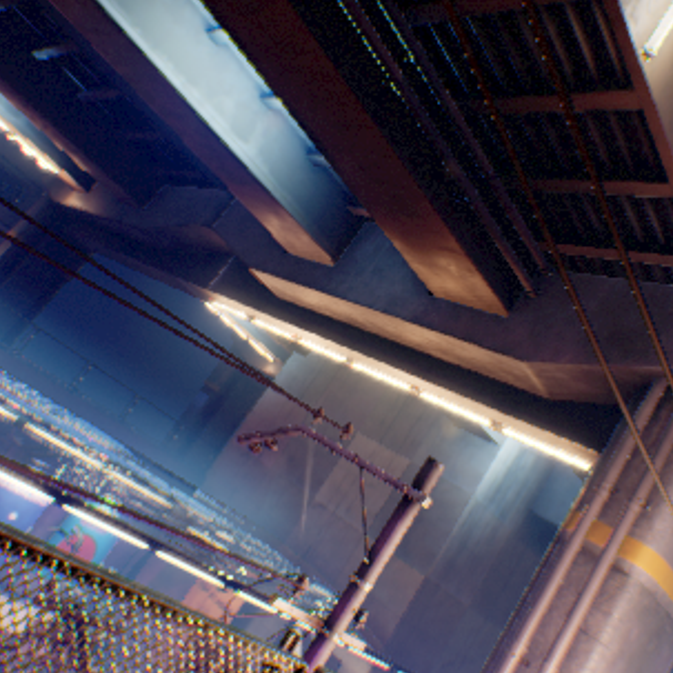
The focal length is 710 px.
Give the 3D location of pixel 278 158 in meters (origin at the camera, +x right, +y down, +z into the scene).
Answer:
(-1.25, -4.04, 15.87)

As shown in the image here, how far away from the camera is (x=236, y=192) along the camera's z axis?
17514 millimetres

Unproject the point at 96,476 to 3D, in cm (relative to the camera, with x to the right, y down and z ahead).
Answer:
(-916, 531, 2845)

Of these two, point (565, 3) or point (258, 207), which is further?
point (258, 207)

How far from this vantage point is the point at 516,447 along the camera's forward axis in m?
24.8

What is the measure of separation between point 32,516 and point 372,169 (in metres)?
21.4

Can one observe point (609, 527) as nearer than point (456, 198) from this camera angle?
Yes

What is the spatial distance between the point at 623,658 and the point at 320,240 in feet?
35.2

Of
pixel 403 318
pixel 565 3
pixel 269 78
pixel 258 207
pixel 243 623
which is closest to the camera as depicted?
pixel 565 3

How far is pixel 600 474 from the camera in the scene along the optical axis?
11.4 metres

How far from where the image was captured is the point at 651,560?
412 inches

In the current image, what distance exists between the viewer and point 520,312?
13450mm

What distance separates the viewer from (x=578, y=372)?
12377mm

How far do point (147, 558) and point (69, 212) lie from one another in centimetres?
1539

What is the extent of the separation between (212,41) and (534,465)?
1849cm

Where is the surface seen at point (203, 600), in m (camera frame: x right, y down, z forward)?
(-4.74, 9.53, 26.84)

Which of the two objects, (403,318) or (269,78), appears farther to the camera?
(403,318)

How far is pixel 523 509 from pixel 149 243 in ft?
55.0

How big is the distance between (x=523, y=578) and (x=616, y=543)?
18.1 m

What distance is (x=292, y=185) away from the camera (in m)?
16.3

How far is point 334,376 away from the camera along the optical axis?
30.8m

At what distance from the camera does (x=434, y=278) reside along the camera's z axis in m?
14.4

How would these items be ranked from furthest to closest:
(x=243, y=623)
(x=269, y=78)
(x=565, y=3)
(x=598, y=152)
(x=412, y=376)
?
(x=243, y=623) > (x=412, y=376) > (x=269, y=78) > (x=598, y=152) > (x=565, y=3)
